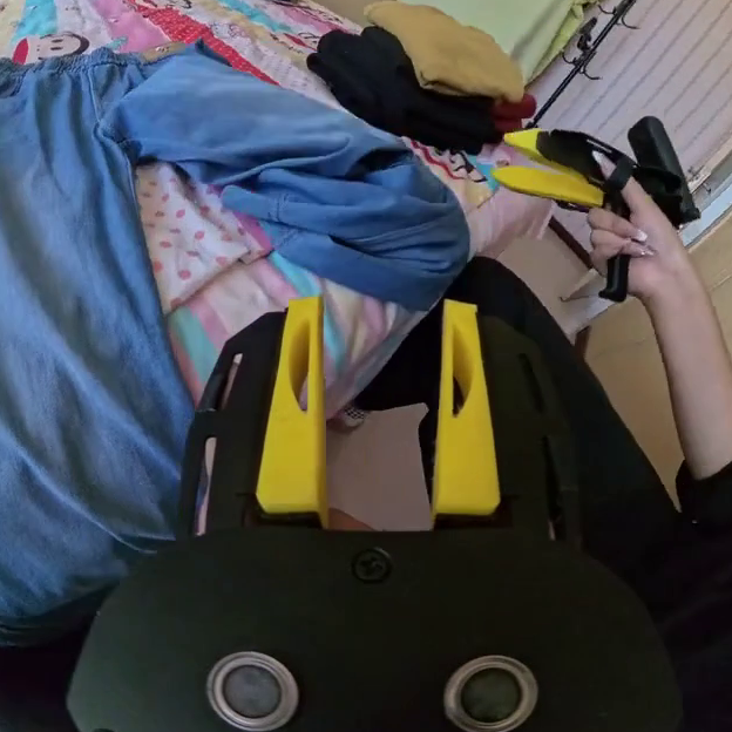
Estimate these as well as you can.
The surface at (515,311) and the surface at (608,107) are 2057 millimetres apart.
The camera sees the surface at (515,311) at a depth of 409 millimetres.
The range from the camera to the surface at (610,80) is 1099 millimetres.
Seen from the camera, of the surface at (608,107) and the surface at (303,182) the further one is the surface at (608,107).
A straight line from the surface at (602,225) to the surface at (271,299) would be 297 millimetres long.
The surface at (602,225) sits 229 millimetres from the camera.
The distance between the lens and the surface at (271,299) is 255 millimetres.
